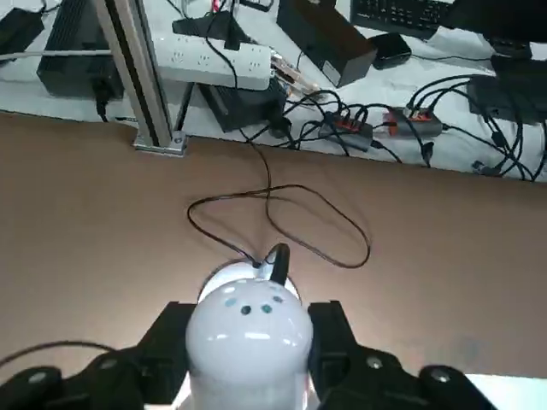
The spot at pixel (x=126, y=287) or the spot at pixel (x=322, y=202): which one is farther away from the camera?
spot at pixel (x=322, y=202)
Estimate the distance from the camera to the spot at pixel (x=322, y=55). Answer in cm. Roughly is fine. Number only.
66
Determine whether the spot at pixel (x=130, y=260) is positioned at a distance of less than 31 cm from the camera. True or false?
False.
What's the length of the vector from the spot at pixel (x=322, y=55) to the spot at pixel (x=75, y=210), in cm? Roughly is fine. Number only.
53
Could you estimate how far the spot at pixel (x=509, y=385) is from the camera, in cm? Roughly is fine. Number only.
45
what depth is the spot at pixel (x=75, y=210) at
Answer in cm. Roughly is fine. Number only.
48
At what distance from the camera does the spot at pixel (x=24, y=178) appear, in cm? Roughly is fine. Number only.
50
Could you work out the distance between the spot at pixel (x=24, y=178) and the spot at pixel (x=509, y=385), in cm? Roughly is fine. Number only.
76
